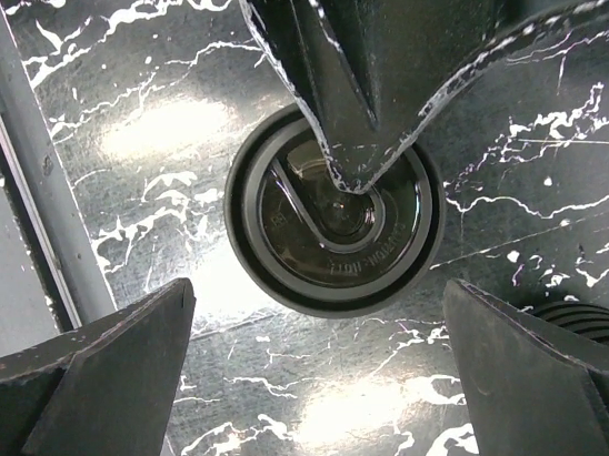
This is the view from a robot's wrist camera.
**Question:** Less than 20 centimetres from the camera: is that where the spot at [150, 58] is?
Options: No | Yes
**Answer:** No

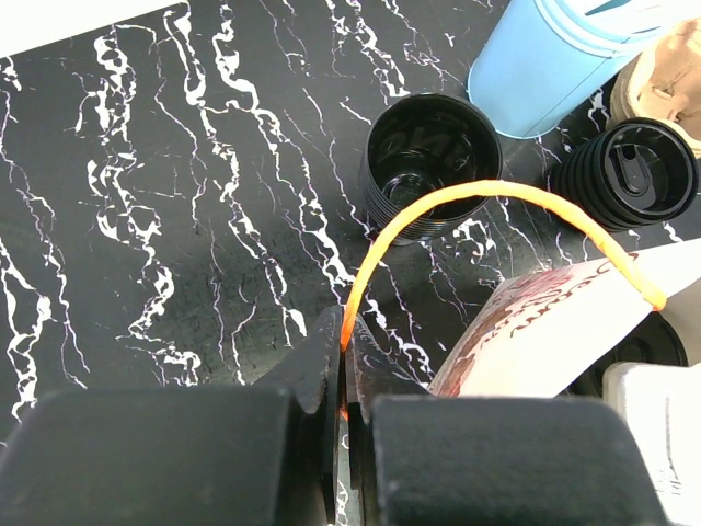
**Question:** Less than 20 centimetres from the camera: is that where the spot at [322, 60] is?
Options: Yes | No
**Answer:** No

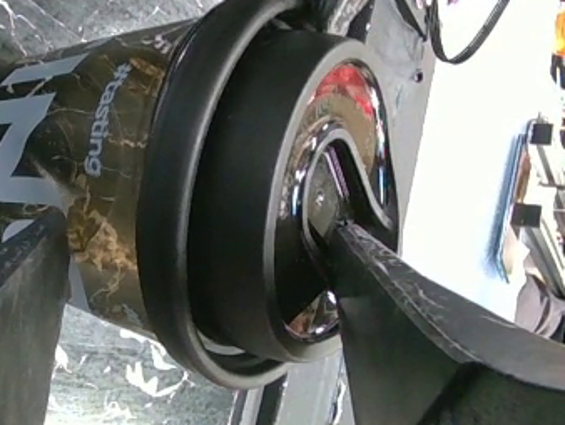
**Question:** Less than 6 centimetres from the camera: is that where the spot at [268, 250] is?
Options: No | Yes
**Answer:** No

